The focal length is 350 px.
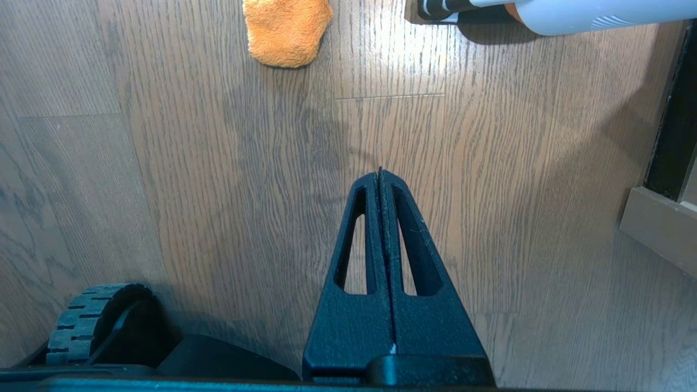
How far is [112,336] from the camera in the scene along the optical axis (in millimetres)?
405

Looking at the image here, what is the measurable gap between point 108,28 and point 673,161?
0.66m

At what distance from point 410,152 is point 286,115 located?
0.15m

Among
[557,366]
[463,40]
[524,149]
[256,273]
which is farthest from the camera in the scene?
[557,366]

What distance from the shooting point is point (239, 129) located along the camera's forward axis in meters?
0.42

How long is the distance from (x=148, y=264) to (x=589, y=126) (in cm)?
60.5

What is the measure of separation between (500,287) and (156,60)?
20.84 inches

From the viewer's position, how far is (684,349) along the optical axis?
1.769 feet

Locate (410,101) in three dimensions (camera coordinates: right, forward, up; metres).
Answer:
(0.074, 0.411, 0.107)

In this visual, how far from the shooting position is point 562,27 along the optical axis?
263 mm

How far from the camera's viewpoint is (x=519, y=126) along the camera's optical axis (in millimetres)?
421

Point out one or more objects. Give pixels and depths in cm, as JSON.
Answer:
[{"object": "orange cloth", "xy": [285, 30], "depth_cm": 35.7}]

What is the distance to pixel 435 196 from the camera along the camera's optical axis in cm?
45.2

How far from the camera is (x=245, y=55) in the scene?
39.2 centimetres

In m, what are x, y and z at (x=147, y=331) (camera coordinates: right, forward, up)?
(-0.272, 0.475, -0.190)

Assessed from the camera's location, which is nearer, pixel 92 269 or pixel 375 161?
pixel 375 161

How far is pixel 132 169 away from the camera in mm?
439
